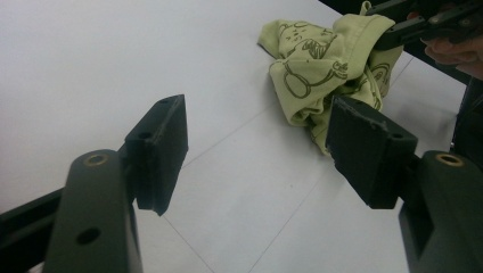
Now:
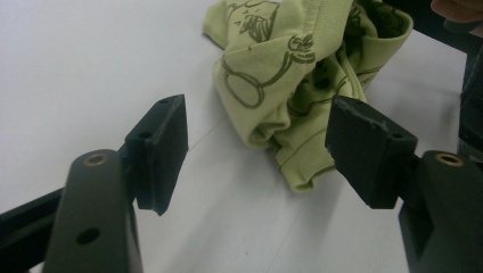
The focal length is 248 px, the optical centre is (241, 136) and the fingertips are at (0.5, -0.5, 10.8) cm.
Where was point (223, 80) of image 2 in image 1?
[283, 76]
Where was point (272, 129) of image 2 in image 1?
[308, 111]
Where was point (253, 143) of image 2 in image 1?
[294, 122]
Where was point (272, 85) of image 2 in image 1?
[317, 87]
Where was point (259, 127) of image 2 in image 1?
[299, 111]
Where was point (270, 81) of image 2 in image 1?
[316, 84]
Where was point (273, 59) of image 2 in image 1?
[322, 71]
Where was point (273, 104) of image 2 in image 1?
[315, 98]
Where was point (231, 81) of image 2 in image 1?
[289, 78]
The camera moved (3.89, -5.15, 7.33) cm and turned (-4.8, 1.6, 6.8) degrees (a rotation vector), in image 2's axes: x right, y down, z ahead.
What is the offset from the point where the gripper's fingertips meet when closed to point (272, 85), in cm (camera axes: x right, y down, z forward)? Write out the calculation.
Match in image 1: (317, 87)
Lens distortion: small
Without the rotation = (317, 87) rotated by (4.8, -1.6, -6.8) degrees = (303, 57)
Shift in x = 303 - 272 = 31 px
Pixels from centre = 303 - 241 = 62 px
Depth = (focal length × move right - pixels from centre × move ahead) / shift = (248 × 3.89 - 62 × 7.33) / 31 = (964.72 - 454.46) / 31 = 510.26 / 31 = 16.5 cm
Right of the camera = (x - centre x) × depth / focal length = (272 - 241) × 16.5 / 248 = 2.1 cm
Down from the camera = (y - centre y) × depth / focal length = (85 - 136) × 16.5 / 248 = -3.4 cm
Offset = (right, down, depth) - fingertips = (2.1, -3.4, 16.5) - (0.5, -0.5, 10.8) = (1.6, -2.9, 5.7) cm
Is that point where the fingertips would close? no
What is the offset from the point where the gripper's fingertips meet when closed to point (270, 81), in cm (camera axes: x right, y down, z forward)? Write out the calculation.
Match in image 1: (316, 84)
Lens distortion: small
Without the rotation = (316, 84) rotated by (4.8, -1.6, -6.8) degrees = (302, 54)
Shift in x = 302 - 270 = 32 px
Pixels from centre = 302 - 241 = 61 px
Depth = (focal length × move right - pixels from centre × move ahead) / shift = (248 × 3.89 - 61 × 7.33) / 32 = (964.72 - 447.13) / 32 = 517.59 / 32 = 16.2 cm
Right of the camera = (x - centre x) × depth / focal length = (270 - 241) × 16.2 / 248 = 1.9 cm
Down from the camera = (y - centre y) × depth / focal length = (81 - 136) × 16.2 / 248 = -3.6 cm
Offset = (right, down, depth) - fingertips = (1.9, -3.6, 16.2) - (0.5, -0.5, 10.8) = (1.4, -3.1, 5.4) cm
Is that point where the fingertips would close? no
